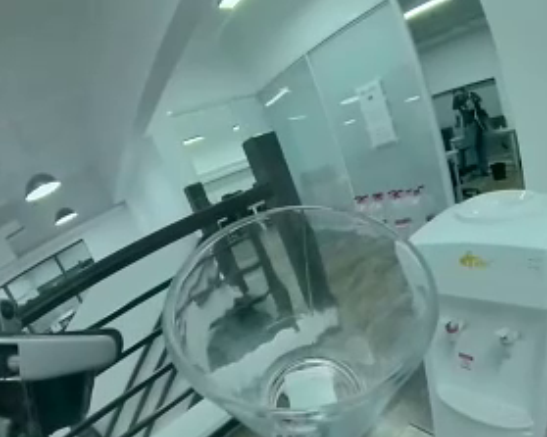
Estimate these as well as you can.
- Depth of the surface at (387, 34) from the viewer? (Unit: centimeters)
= 273
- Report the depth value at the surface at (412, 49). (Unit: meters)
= 2.61
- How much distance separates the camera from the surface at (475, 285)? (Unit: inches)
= 17
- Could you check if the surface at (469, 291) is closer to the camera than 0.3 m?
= No.
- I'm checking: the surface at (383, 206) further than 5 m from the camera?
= No.
